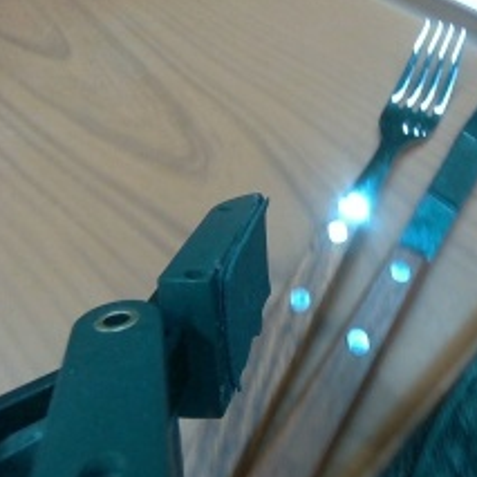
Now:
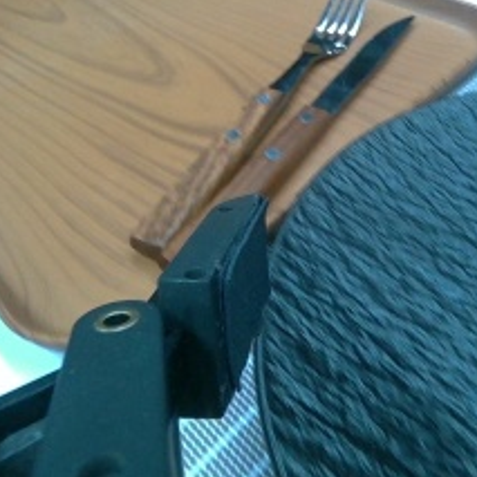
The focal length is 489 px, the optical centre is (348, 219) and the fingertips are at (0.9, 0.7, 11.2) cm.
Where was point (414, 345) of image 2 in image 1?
out of view
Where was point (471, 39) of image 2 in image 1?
out of view
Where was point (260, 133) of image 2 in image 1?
[335, 290]
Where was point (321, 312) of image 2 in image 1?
out of view
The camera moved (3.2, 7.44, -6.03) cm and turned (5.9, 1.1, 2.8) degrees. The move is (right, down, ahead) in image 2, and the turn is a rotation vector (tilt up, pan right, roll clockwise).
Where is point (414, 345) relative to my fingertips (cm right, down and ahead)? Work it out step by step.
In image 1: out of view, so can't triangulate
Depth by eye ≈ 13.9 cm
Right of the camera = (x - centre x) · depth / focal length = (414 - 348) · 13.9 / 489 = 1.9 cm
Down from the camera = (y - centre y) · depth / focal length = (345 - 219) · 13.9 / 489 = 3.6 cm
Offset = (right, down, depth) - fingertips = (1.9, 3.6, 13.9) - (0.9, 0.7, 11.2) = (1.0, 2.9, 2.7) cm
Between the fingers? no
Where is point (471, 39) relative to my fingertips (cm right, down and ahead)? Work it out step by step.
In image 1: out of view, so can't triangulate
Depth by eye ≈ 26.7 cm
Right of the camera = (x - centre x) · depth / focal length = (471 - 348) · 26.7 / 489 = 6.7 cm
Down from the camera = (y - centre y) · depth / focal length = (39 - 219) · 26.7 / 489 = -9.8 cm
Offset = (right, down, depth) - fingertips = (6.7, -9.8, 26.7) - (0.9, 0.7, 11.2) = (5.8, -10.5, 15.5) cm
Between the fingers? no
